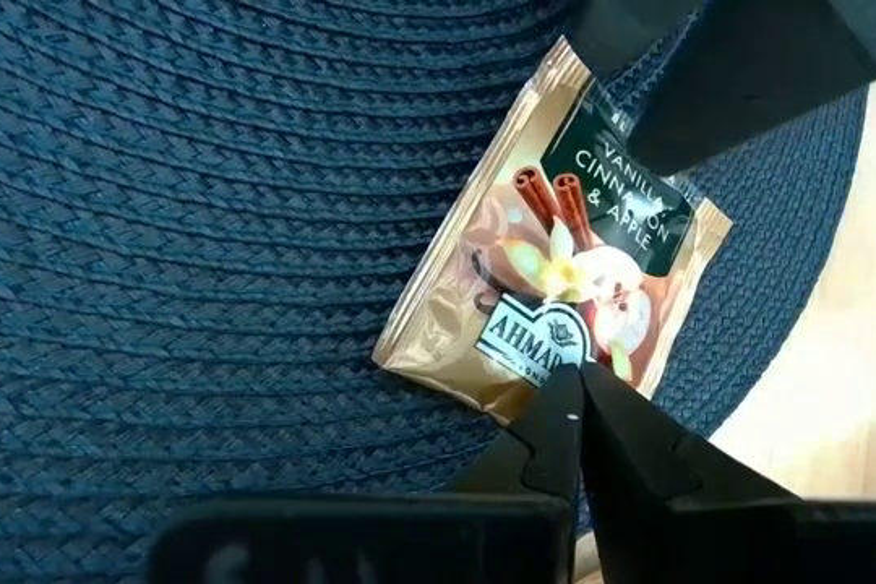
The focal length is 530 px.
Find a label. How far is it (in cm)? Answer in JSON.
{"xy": [534, 341], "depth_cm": 9.4}
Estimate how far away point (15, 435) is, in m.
0.064
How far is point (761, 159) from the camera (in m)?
0.130
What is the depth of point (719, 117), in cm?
8.7
